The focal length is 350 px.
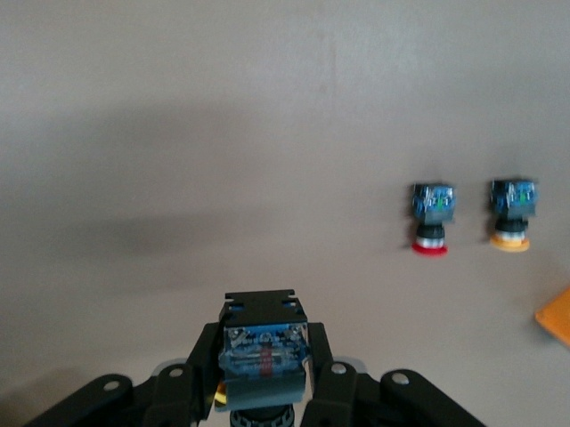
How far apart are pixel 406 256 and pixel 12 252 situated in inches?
16.54

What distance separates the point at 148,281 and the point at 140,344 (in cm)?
8.5

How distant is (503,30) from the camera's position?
0.331 metres

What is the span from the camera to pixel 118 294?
372 millimetres

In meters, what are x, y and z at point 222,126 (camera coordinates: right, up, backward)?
(-0.062, 0.084, -0.328)

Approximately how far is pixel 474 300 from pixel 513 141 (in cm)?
20.1

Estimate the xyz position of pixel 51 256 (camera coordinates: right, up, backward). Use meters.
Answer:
(-0.240, -0.043, -0.348)

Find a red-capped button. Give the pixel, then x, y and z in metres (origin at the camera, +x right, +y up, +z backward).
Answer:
(430,218), at (0.150, -0.004, -0.359)

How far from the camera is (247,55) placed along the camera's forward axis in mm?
310

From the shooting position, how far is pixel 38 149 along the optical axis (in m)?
0.313

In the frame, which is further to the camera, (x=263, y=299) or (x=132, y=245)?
(x=132, y=245)

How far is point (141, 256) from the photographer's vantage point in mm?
361

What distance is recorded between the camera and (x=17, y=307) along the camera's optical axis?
36.1cm

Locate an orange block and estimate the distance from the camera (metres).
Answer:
(556,315), 0.442 metres

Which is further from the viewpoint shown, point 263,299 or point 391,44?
point 391,44

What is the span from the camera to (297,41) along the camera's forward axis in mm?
312

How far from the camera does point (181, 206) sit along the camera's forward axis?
1.146 feet

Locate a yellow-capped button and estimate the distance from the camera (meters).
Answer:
(511,214), 0.369 meters

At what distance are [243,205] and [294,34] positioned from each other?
0.169 metres

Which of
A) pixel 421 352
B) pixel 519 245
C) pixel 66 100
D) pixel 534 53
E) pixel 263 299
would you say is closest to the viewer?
pixel 263 299
